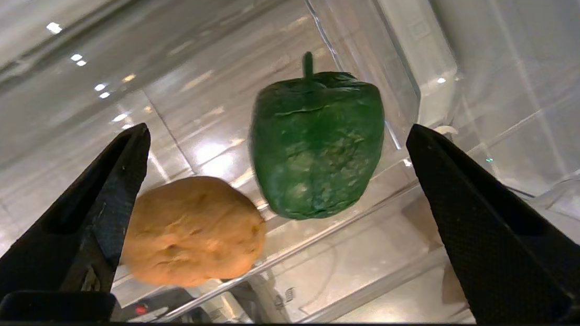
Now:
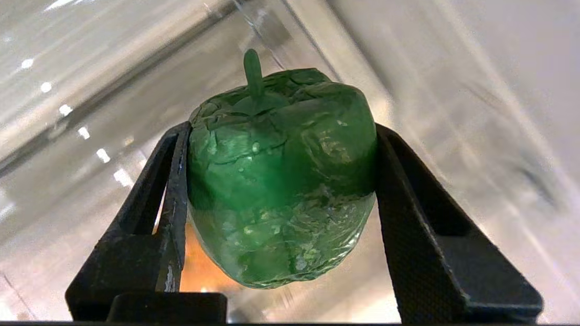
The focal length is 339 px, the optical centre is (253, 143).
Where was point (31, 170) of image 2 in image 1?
[2, 109]
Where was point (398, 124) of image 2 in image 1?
[464, 107]
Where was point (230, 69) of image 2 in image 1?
[250, 9]
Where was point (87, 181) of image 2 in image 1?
[69, 128]
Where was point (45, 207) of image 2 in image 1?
[20, 154]
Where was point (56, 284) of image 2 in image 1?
hidden
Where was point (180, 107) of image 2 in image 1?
[185, 50]
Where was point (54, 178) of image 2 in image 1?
[30, 122]
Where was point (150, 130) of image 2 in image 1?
[146, 75]
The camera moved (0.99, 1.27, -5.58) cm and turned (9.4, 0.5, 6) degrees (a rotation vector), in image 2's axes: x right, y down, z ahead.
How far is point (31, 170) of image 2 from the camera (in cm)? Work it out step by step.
In image 1: (2, 109)
Lens distortion: small
With the camera's turn undone = (2, 109) rotated by (-9.4, -0.5, -6) degrees = (-3, 191)
Disparity in x = -3 - 31 = -34 px
Pixels from centre = -3 - 253 = -256 px
Depth = (focal length * move right - pixels from centre * move ahead) / disparity = (339 * 0.99 - (-256) * (-5.58)) / (-34) = (335.61 - 1428.48) / (-34) = -1092.87 / (-34) = 32.1 cm
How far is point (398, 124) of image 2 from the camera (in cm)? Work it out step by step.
In image 1: (464, 107)
Lens distortion: small
With the camera's turn undone = (464, 107) rotated by (-9.4, -0.5, -6) degrees = (456, 141)
Disparity in x = 456 - 398 = 58 px
Pixels from centre = 456 - 253 = 203 px
Depth = (focal length * move right - pixels from centre * move ahead) / disparity = (339 * 0.99 - 203 * (-5.58)) / 58 = (335.61 - (-1132.74)) / 58 = 1468.35 / 58 = 25.3 cm
